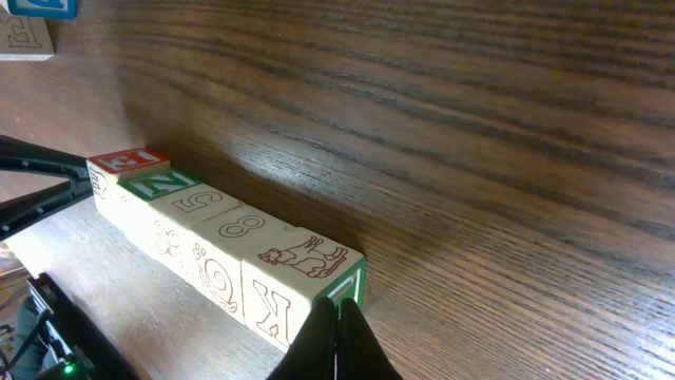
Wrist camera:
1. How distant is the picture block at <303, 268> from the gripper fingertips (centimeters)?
Around 2.0 centimeters.
